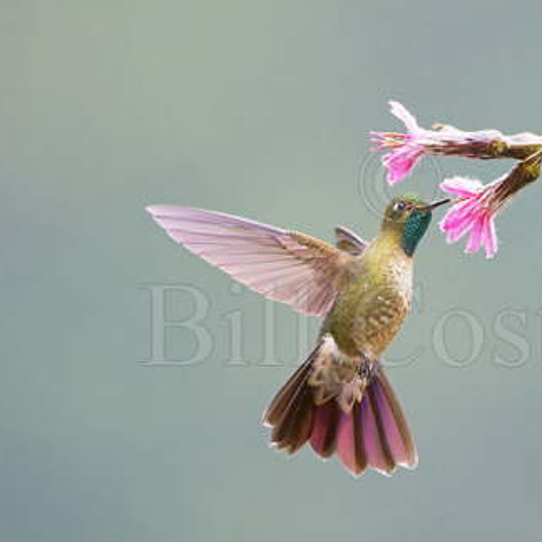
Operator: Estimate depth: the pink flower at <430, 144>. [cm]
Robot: 37.3
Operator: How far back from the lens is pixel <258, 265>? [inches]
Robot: 17.6
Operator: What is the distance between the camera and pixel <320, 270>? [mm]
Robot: 460
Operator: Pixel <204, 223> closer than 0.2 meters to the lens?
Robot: no
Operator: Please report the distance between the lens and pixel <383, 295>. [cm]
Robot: 42.3
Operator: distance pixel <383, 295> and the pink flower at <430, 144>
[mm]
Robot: 63
